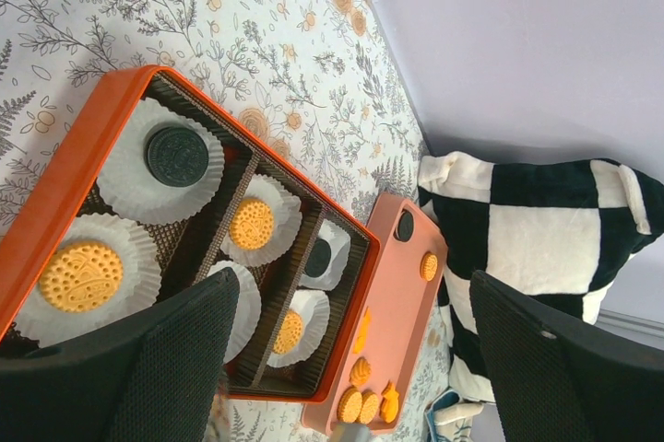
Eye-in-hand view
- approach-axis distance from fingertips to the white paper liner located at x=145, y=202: 121 mm
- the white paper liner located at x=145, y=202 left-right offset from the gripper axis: left: 159 mm
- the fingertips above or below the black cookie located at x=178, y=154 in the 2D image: below
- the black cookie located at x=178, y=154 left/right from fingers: left: 137 mm
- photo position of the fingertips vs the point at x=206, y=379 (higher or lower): higher
